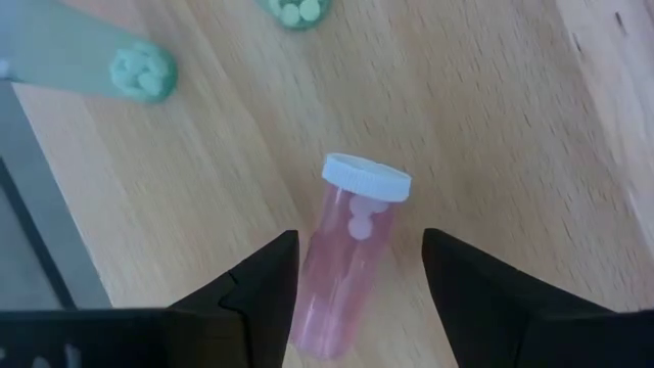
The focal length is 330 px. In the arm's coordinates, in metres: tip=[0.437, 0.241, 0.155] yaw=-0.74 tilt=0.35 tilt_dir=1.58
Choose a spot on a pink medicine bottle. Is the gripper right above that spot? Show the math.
Pink medicine bottle: at (369, 187)
Going straight down, the gripper lands at: (361, 245)
Error right in the image: about 0.004 m
Error up in the image: about 0.021 m
Image right, in the arm's axes = (cos(yaw), sin(yaw)) = (cos(-0.74), sin(-0.74)) = (0.738, -0.674)
Image up, in the arm's axes = (-sin(yaw), cos(yaw)) = (0.674, 0.738)
Move = error right * image right + error up * image up = 0.004 * (0.738, -0.674) + 0.021 * (0.674, 0.738) = (0.017, 0.013) m
New position = tip + move = (0.437, 0.241) + (0.017, 0.013) = (0.454, 0.254) m
Length of the move = sqrt(0.017^2 + 0.013^2) = 0.021 m
Lined up (within 0.02 m)? 0.021 >= 0.02, so no
